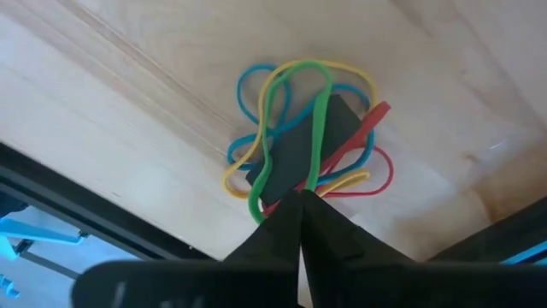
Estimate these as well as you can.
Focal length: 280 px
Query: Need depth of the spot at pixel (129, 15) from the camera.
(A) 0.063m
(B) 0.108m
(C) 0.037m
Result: B
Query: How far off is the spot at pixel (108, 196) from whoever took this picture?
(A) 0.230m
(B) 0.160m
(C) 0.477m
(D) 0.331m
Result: B
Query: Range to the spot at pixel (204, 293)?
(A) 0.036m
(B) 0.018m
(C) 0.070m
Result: A
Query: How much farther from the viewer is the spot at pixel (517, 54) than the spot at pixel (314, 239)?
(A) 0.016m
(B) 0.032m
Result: B
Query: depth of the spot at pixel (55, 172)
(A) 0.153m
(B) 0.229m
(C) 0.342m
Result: A
